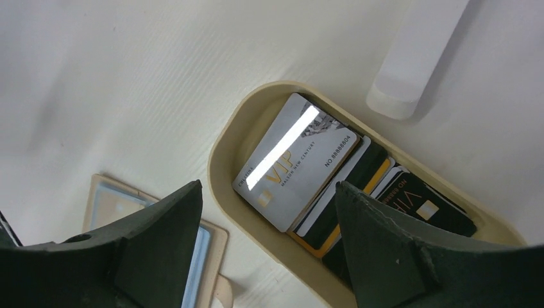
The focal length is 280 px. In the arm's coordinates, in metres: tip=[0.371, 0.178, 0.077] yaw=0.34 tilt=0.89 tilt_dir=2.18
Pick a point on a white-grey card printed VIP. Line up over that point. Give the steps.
White-grey card printed VIP: pixel (306, 144)
Where the gripper would land: (289, 176)
Gap right in the picture ≈ 0.012 m
Gap up in the picture ≈ 0.023 m
Picture right, in the arm's axes = (cos(yaw), sin(yaw)) = (cos(0.34), sin(0.34)) = (0.943, 0.333)
Picture up, in the arm's axes = (-sin(yaw), cos(yaw)) = (-0.333, 0.943)
Move = gap right * picture right + gap up * picture up = 0.012 * (0.943, 0.333) + 0.023 * (-0.333, 0.943) = (0.004, 0.026) m
Target = tip + move = (0.371, 0.178) + (0.004, 0.026) = (0.375, 0.204) m
Length of the move = sqrt(0.004^2 + 0.026^2) = 0.026 m
Lined up before moving (within 0.02 m)? 0.026 >= 0.02, so no
